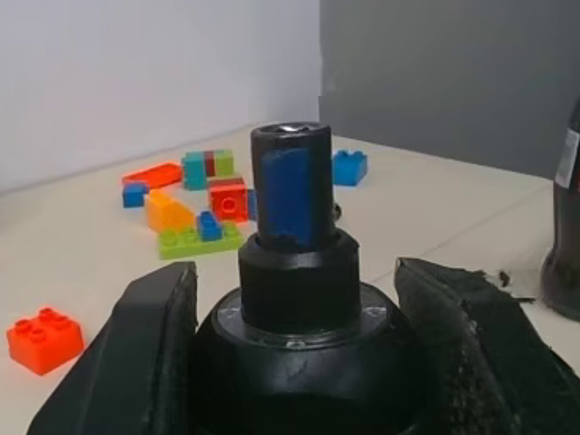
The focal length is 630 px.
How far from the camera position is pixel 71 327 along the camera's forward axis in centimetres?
34.1

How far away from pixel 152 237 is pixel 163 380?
0.453 m

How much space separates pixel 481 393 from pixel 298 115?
885 millimetres

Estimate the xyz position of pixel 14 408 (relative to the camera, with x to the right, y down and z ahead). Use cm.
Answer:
(-14.0, 9.8, 30.5)

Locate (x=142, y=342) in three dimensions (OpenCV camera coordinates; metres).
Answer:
(-0.017, 0.015, 0.071)

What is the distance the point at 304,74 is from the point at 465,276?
0.865m

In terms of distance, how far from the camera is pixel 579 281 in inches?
14.30

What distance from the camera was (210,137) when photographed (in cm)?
82.1

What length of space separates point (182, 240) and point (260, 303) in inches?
15.80

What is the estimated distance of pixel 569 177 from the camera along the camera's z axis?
13.81 inches

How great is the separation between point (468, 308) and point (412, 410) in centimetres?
1.6

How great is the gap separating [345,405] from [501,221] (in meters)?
0.467

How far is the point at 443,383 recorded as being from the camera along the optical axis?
3.12 inches

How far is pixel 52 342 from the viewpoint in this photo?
0.330 metres

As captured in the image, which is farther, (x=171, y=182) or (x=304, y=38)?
(x=304, y=38)

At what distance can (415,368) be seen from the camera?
0.083m

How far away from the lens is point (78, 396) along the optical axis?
0.214ft

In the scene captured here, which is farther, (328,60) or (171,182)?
(328,60)

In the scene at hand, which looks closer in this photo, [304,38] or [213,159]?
[213,159]

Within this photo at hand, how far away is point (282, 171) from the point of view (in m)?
0.080

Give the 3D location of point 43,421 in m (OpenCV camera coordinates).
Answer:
(-0.026, 0.022, 0.064)
